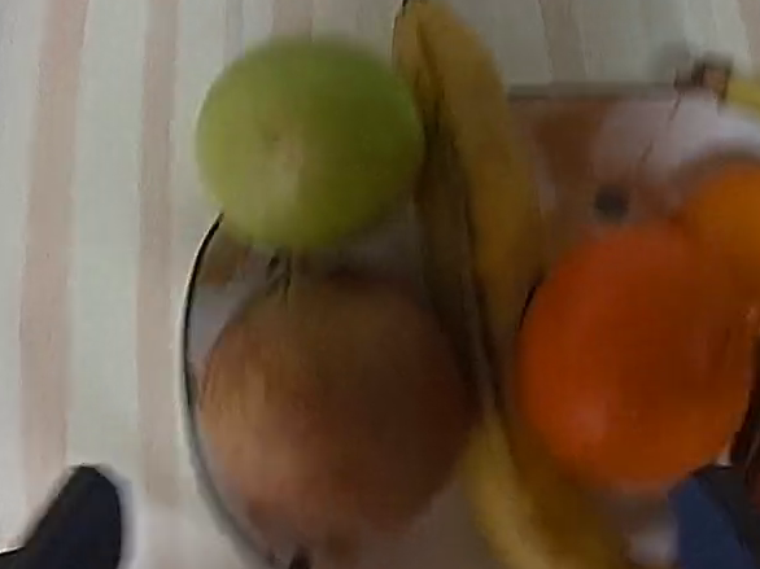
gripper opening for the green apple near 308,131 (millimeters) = 51
